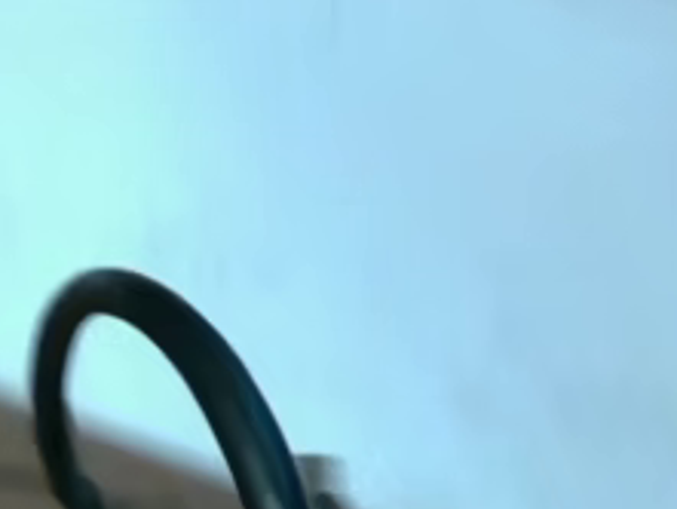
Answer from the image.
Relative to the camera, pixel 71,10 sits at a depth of 527 millimeters.
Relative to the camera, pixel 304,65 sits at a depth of 497 millimeters.
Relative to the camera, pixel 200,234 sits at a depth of 558 millimeters.
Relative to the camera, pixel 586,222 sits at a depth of 485 millimeters.
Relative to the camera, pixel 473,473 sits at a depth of 568 millimeters.
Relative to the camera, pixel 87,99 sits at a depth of 545 millimeters.
